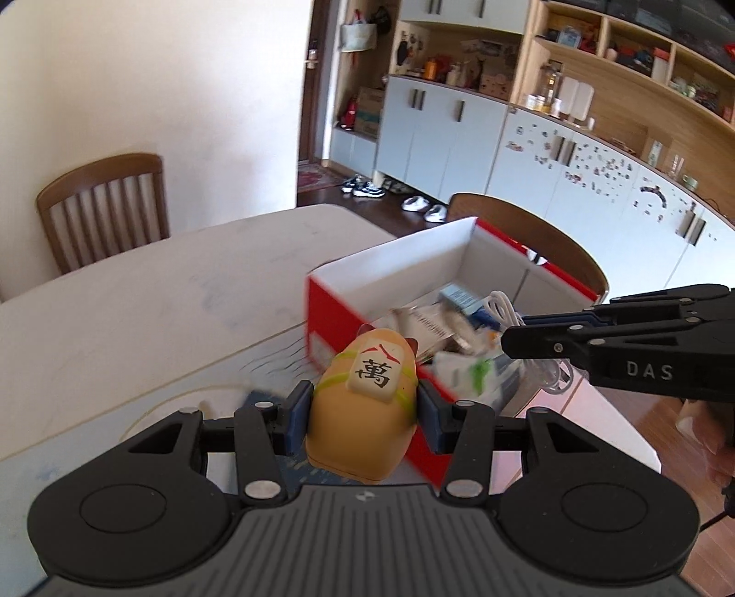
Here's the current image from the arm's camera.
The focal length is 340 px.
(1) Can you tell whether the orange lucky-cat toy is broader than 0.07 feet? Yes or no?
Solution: Yes.
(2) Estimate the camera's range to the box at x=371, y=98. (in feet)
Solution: From where the picture was taken, the box at x=371, y=98 is about 7.8 feet away.
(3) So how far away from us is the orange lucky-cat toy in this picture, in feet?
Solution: The range from the camera to the orange lucky-cat toy is 0.4 feet.
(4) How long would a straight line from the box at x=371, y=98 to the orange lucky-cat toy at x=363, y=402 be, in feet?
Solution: Between the box at x=371, y=98 and the orange lucky-cat toy at x=363, y=402, the distance is 9.3 feet.
